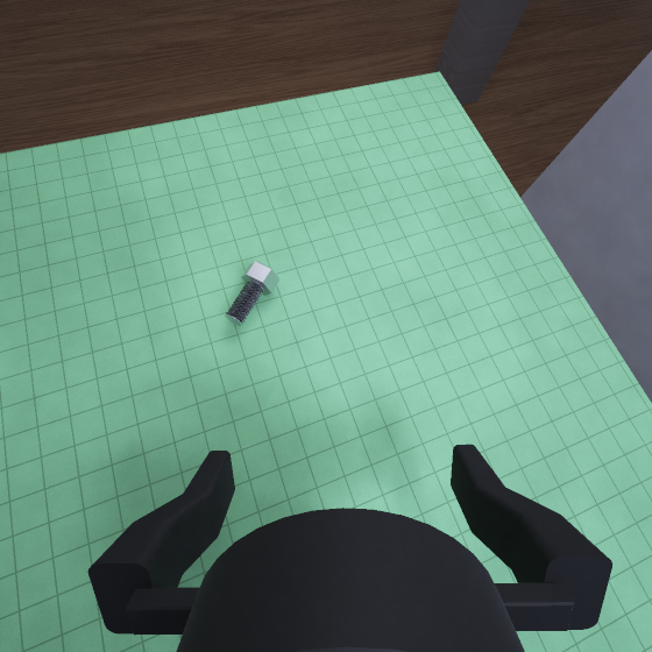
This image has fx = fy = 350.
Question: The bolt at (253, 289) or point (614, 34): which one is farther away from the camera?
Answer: Point (614, 34).

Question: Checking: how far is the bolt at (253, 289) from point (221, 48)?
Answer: 158.8cm.

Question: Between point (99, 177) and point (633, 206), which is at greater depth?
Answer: Point (633, 206).

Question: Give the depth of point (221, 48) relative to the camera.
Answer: 135.3cm.

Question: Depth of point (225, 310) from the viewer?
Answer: 21.8cm.

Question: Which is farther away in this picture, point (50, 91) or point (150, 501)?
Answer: Point (50, 91).

